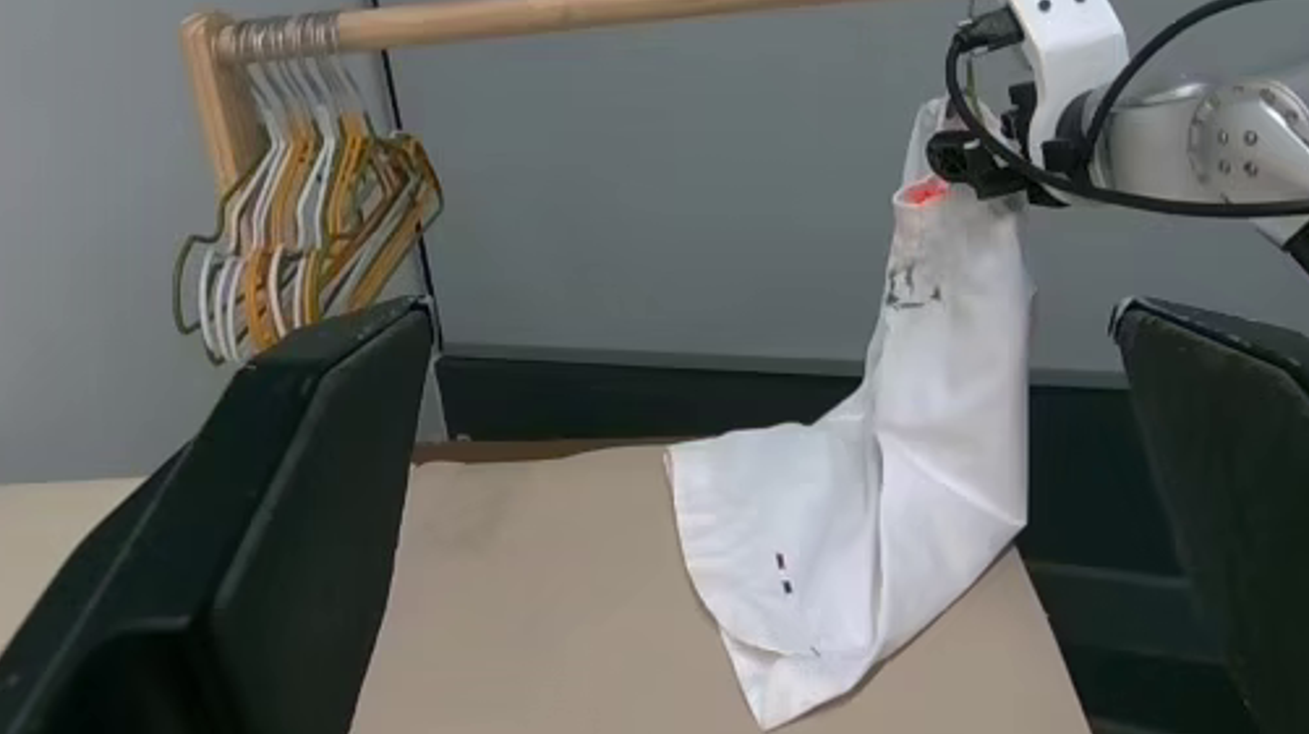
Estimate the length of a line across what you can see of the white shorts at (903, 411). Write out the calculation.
Physical size ≈ 25.7 cm
Opposite edges: (728, 650), (1022, 251)
Size in pixels = √((1022 - 728)² + (650 - 251)²) = 496 px
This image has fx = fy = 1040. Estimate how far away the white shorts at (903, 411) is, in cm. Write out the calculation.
Depth = focal length × physical size / size in pixels = 1040 × 25.7 / 496 = 53.9 cm
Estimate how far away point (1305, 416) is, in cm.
7.4
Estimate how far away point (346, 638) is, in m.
0.079
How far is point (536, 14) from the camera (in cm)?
70.3
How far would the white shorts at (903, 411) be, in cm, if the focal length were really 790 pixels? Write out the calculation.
Depth = focal length × physical size / size in pixels = 790 × 25.7 / 496 = 40.9 cm
